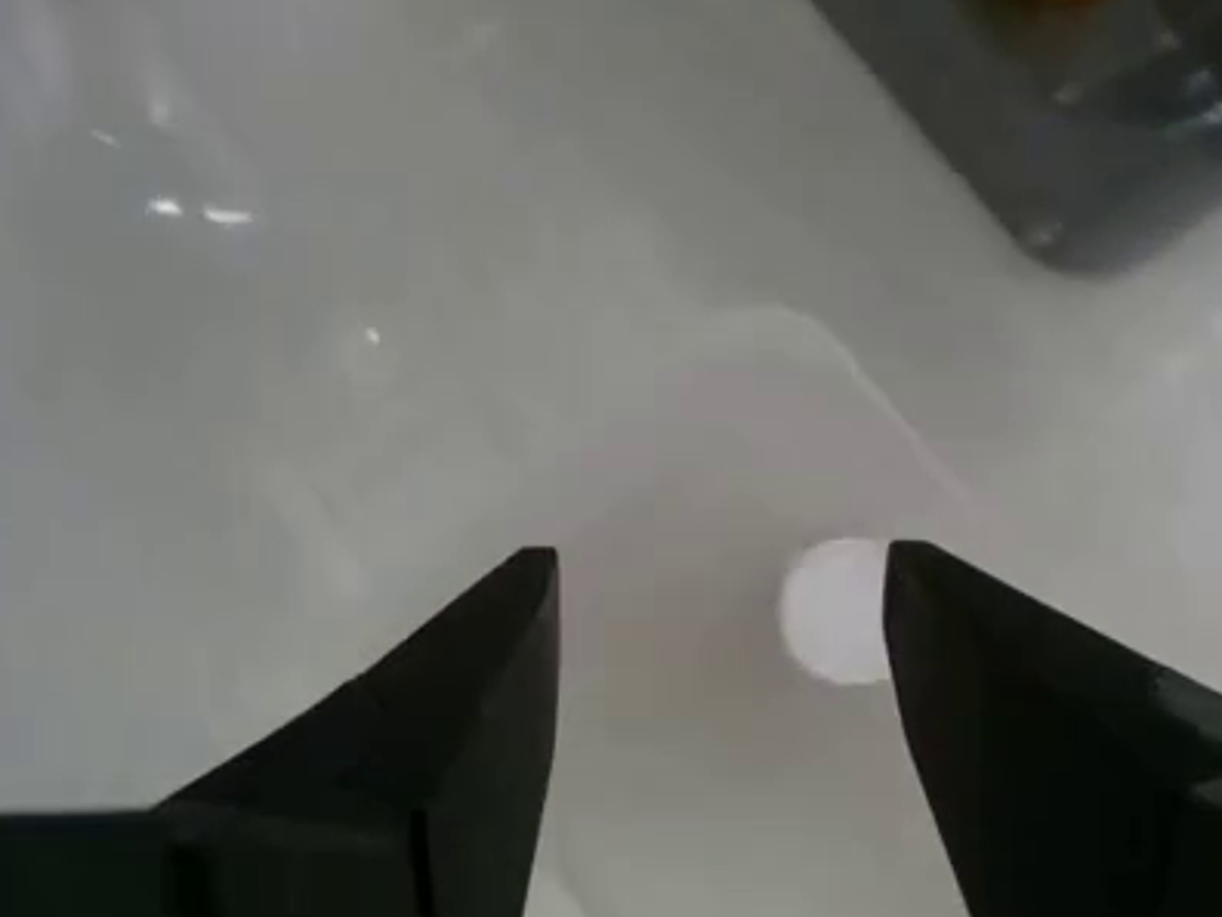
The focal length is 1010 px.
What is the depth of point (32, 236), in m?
0.285
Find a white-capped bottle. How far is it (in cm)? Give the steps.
Position in the image: (837, 612)
Edge pixels: (832, 541), (835, 683)
Apparent span = √((835 − 832)² + (683 − 541)²) = 142 px
True span ≈ 2.6 cm
Distance from the camera = focal length × true span / apparent span = 1010 × 2.6 / 142 = 18.5 cm
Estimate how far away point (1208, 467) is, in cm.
24.5
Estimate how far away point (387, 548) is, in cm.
25.8
